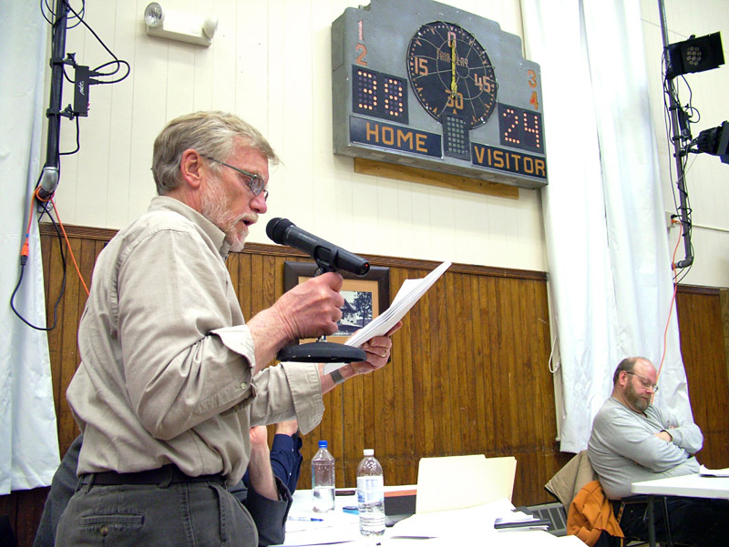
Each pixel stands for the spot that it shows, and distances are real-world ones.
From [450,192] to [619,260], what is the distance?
1.40 metres

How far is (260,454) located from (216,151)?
2.96ft

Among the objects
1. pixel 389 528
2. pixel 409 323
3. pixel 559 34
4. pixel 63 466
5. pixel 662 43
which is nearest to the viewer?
pixel 63 466

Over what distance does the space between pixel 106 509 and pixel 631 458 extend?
9.65 feet

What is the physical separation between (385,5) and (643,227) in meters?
2.45

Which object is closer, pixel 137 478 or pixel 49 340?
pixel 137 478

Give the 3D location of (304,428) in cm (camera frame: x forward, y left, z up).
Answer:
(147, 14, -35)

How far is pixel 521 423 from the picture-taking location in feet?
13.8

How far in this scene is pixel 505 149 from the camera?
4.30 metres

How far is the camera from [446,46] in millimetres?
4215

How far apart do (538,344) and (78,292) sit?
2886mm

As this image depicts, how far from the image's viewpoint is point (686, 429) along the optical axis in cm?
353

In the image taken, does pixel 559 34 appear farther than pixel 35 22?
Yes

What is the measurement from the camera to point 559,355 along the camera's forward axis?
4.40m

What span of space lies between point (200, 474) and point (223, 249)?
19.1 inches

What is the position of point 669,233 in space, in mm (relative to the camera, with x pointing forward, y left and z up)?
(5238, -2468, 325)

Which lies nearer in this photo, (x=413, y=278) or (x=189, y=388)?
(x=189, y=388)

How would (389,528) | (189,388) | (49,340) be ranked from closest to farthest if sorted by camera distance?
(189,388), (389,528), (49,340)

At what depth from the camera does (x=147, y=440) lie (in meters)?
1.03

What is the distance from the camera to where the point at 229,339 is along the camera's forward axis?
1022 mm

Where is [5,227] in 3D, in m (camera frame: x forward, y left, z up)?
(2.73, 1.52, 0.20)

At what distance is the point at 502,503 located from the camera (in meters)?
1.87

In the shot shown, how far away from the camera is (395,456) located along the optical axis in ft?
12.1
